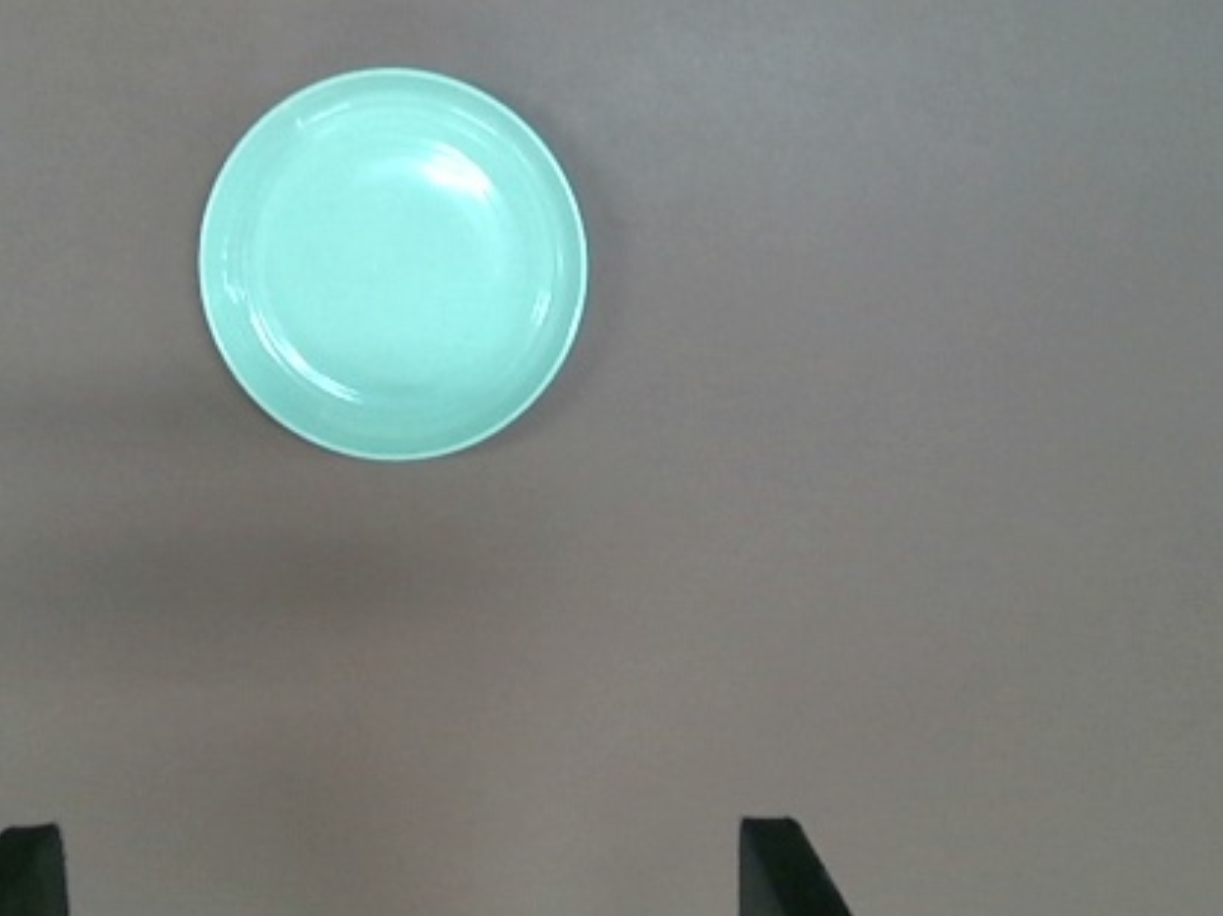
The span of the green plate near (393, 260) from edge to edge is 7.8 inches.
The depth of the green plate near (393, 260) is 23.6 inches.
